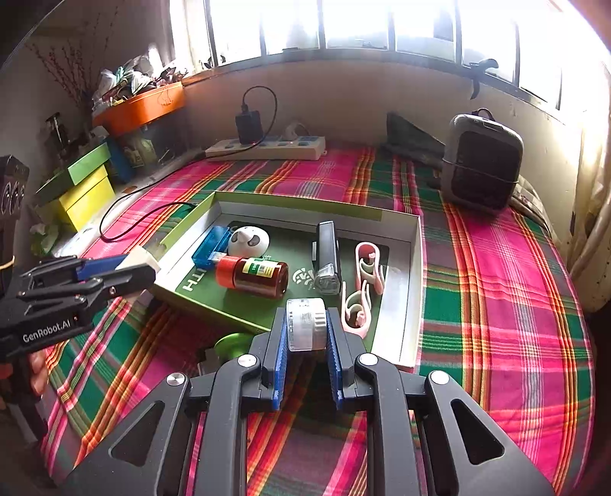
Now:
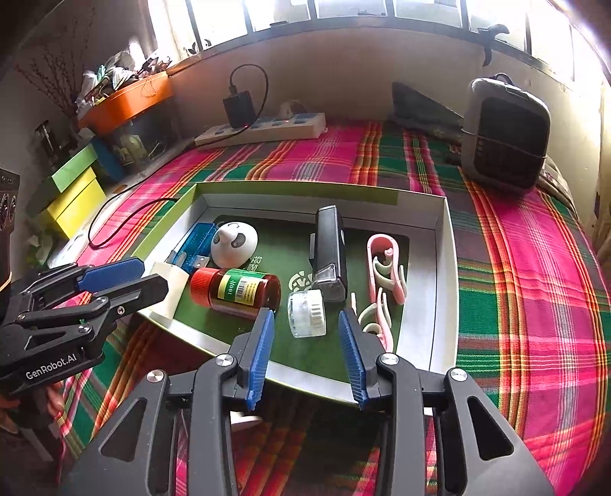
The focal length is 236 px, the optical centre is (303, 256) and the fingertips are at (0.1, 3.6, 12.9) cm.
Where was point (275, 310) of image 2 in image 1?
[283, 293]
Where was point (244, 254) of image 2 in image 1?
[258, 251]
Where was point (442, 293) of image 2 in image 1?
[413, 288]
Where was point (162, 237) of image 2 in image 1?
[182, 235]
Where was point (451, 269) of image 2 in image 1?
[418, 273]
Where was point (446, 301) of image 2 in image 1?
[415, 295]
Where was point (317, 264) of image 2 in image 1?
[318, 264]
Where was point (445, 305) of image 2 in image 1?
[415, 298]
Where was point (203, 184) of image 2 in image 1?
[218, 193]
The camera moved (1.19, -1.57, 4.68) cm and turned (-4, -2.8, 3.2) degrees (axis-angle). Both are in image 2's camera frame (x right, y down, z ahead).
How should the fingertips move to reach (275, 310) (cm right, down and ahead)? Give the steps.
Same point in image 1: (283, 293)
Lens distortion: small
Corrected for the turn = (283, 293) rotated by (4, 2.8, -3.2) degrees = (296, 277)
Disparity in y = 277 - 310 = -33 px
Pixels from centre = 277 - 256 = 21 px
Depth = (focal length · move down - pixels from centre · move ahead) / disparity = (236 · (-1.57) - 21 · 4.68) / (-33) = (-370.52 - 98.28) / (-33) = -468.8 / (-33) = 14.2 cm
Right of the camera = (x - centre x) · depth / focal length = (275 - 303) · 14.2 / 236 = -1.7 cm
Down from the camera = (y - centre y) · depth / focal length = (310 - 256) · 14.2 / 236 = 3.2 cm
Offset = (right, down, depth) - fingertips = (-1.7, 3.2, 14.2) - (0.1, 3.6, 12.9) = (-1.8, -0.4, 1.3) cm
Between the fingers? maybe
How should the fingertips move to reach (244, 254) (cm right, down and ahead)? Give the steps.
Same point in image 1: (258, 251)
Lens distortion: small
Corrected for the turn = (258, 251) rotated by (4, 2.8, -3.2) degrees = (269, 237)
Disparity in x = 269 - 244 = 25 px
Pixels from centre = 269 - 303 = -34 px
Depth = (focal length · move right - pixels from centre · move ahead) / disparity = (236 · 1.19 - (-34) · 4.68) / 25 = (280.84 - (-159.12)) / 25 = 439.96 / 25 = 17.6 cm
Right of the camera = (x - centre x) · depth / focal length = (244 - 303) · 17.6 / 236 = -4.4 cm
Down from the camera = (y - centre y) · depth / focal length = (254 - 256) · 17.6 / 236 = -0.1 cm
Offset = (right, down, depth) - fingertips = (-4.4, -0.1, 17.6) - (0.1, 3.6, 12.9) = (-4.5, -3.7, 4.7) cm
Between the fingers? no
